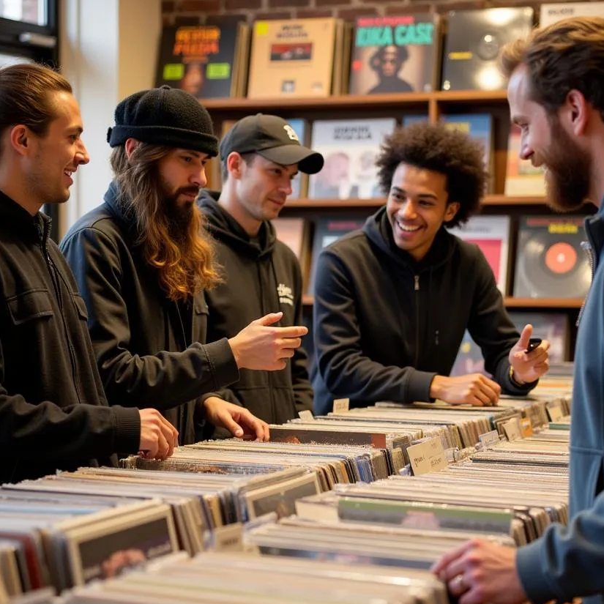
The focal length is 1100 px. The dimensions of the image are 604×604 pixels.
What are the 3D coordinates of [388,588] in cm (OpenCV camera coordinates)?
(10, 34, 130)

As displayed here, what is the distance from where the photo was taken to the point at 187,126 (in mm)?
2672

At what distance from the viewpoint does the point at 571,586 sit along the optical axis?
140cm

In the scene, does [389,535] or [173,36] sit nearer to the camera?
[389,535]

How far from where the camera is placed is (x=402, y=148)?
3536 mm

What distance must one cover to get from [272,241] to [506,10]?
95.6 inches

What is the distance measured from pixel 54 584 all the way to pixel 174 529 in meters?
0.21

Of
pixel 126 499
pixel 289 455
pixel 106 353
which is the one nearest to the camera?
pixel 126 499

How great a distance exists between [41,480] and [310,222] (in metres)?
4.06

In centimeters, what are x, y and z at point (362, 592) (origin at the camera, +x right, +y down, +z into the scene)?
(7, 34, 127)

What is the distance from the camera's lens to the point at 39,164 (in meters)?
2.22

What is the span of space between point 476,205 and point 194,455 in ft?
6.15

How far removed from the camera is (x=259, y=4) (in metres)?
5.78

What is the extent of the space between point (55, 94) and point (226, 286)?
3.41ft

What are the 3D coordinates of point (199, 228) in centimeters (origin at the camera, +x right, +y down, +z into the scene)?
(-26, -19, 282)

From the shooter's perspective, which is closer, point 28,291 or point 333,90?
point 28,291

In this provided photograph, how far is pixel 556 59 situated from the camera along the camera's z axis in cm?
165

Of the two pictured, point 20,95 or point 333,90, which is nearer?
point 20,95

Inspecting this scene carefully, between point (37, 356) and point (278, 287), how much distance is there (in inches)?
53.5

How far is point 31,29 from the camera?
551 cm

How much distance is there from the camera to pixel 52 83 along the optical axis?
2.28 m

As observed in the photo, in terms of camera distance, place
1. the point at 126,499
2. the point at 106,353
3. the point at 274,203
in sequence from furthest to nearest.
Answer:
the point at 274,203 → the point at 106,353 → the point at 126,499

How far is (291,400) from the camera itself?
10.9 ft
